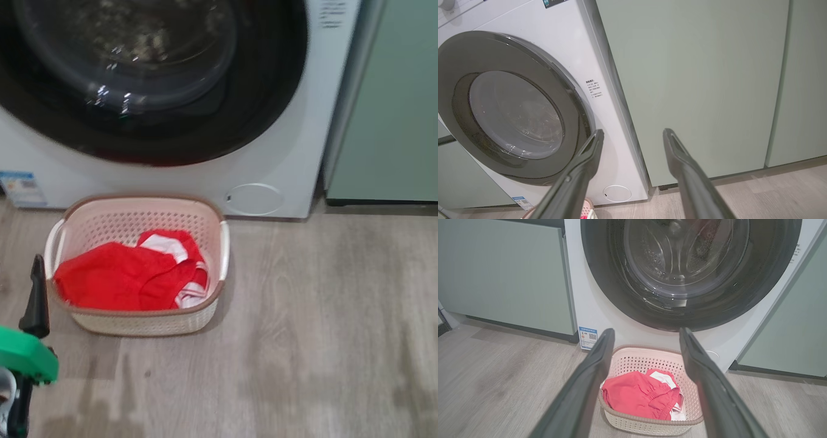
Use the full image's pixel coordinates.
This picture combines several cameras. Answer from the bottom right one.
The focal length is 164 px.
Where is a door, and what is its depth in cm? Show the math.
Location: (772, 264)
Edge pixels: (587, 264), (787, 264)
Apparent size = 787 - 587 = 200 px
Actual size ≈ 48.8 cm
Distance = focal length * actual size / apparent size = 164 * 48.8 / 200 = 40.0 cm
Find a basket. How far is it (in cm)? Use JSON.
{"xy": [652, 425], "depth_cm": 41.1}
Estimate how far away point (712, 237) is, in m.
0.407
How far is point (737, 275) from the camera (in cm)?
42.0
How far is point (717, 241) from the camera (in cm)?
41.0
